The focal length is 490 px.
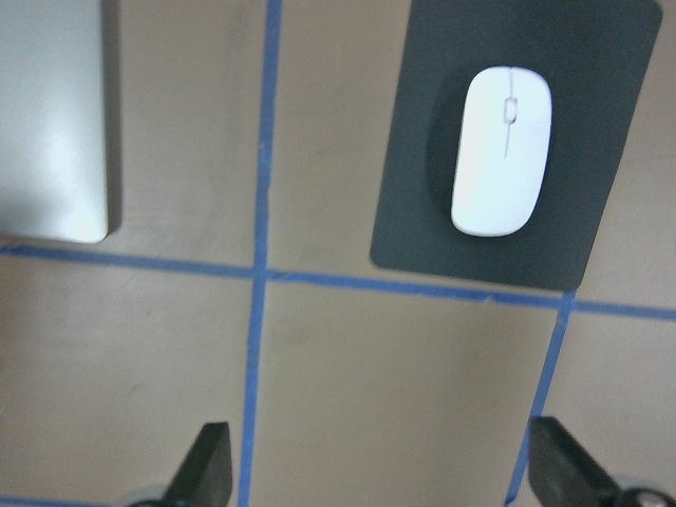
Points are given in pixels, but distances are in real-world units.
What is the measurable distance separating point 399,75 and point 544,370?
25.7 centimetres

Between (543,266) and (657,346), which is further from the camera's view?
(657,346)

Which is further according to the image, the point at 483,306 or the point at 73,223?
the point at 483,306

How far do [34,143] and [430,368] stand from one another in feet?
1.079

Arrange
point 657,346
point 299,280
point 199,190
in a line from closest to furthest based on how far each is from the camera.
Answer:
point 199,190 < point 299,280 < point 657,346

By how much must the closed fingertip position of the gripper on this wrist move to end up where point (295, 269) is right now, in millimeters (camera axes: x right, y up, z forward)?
(-45, 45, 206)

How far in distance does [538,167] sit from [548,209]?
0.048m

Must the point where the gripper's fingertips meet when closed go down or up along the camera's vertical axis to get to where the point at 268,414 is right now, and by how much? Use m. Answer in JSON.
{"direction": "down", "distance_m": 0.075}

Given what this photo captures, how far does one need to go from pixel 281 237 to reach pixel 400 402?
17.0 centimetres

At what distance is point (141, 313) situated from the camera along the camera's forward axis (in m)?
0.374

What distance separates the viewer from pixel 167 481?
0.424m

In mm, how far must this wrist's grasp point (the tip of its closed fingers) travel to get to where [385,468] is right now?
294

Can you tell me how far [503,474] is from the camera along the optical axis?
0.429m

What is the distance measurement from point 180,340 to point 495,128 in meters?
0.277

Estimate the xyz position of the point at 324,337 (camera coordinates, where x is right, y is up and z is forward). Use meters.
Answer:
(-0.012, -0.066, 0.384)

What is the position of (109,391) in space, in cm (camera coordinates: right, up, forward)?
(-18.6, -11.1, 39.5)

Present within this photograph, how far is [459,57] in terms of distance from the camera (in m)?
0.323

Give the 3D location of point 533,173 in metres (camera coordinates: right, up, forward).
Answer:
(0.127, 0.052, 0.322)

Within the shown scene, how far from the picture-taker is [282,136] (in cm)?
33.6

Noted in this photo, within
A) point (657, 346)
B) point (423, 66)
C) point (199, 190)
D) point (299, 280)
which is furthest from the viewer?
point (657, 346)

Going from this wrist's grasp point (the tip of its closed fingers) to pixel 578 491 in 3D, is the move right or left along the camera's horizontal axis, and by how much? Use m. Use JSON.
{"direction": "right", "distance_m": 0.044}

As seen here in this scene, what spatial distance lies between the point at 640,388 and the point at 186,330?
37.2cm

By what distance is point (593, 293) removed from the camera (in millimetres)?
378

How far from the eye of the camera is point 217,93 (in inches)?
12.85

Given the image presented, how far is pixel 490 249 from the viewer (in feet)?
1.195

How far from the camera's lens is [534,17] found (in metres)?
0.317
